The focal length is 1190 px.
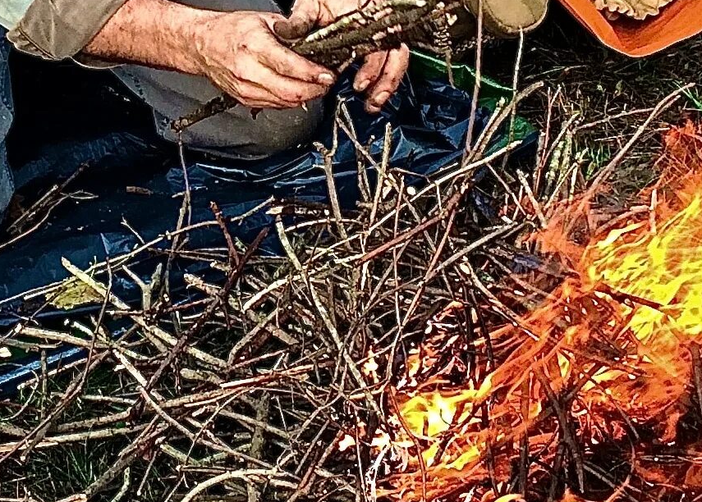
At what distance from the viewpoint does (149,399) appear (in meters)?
2.50

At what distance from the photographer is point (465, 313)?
2.41m

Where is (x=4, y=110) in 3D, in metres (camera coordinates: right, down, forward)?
(-0.92, -0.38, 3.30)

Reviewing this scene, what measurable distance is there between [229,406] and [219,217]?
405 mm

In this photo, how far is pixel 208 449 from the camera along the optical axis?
8.54 feet

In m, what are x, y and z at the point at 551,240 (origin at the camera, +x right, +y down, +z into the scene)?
(0.42, -0.02, 2.47)

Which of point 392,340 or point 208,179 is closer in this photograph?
point 392,340

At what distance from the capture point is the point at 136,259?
305 cm

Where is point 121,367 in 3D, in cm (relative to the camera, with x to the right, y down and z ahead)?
(-50, 26, 266)

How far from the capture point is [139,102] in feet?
11.6

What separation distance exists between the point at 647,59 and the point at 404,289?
4.99 feet

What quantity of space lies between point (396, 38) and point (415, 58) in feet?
3.74

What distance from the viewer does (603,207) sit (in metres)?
2.96

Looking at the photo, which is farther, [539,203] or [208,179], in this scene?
[208,179]

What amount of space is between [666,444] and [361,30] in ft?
3.37

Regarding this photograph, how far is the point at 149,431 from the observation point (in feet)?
8.26

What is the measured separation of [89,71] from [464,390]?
165cm

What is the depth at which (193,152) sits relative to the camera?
135 inches

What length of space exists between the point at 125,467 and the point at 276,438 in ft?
1.04

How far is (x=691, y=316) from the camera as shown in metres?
2.48
